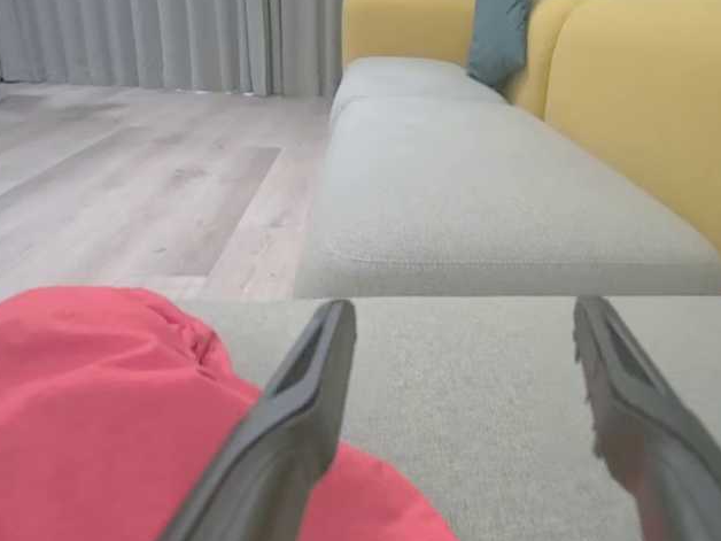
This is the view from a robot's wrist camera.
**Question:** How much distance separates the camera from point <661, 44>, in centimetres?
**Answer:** 93.2 centimetres

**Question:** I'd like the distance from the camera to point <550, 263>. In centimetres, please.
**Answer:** 64.8 centimetres

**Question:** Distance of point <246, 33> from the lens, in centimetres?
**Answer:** 351.6 centimetres

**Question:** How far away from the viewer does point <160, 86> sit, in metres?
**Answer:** 3.688 metres

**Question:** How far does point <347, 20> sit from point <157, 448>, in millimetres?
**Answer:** 2817 millimetres

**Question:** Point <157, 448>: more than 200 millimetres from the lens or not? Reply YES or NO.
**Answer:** YES

